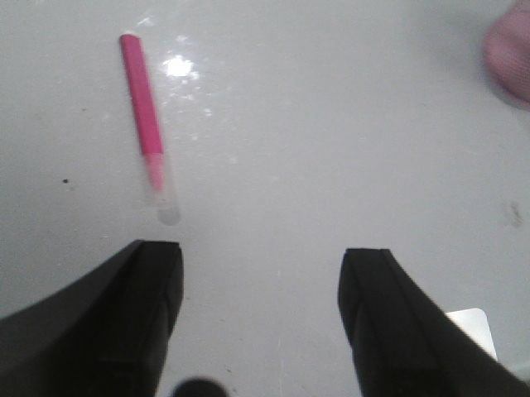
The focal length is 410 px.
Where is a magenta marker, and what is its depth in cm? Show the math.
Position in the image: (147, 128)
Edge pixels: (129, 34), (163, 204)
Apparent size = √((163 − 129)² + (204 − 34)²) = 173 px
Physical size ≈ 12.8 cm
Distance from the camera = focal length × physical size ÷ apparent size = 410 × 12.8 ÷ 173 = 30.3 cm
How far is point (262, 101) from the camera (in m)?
0.307
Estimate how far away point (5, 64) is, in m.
0.310
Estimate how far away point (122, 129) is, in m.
0.300
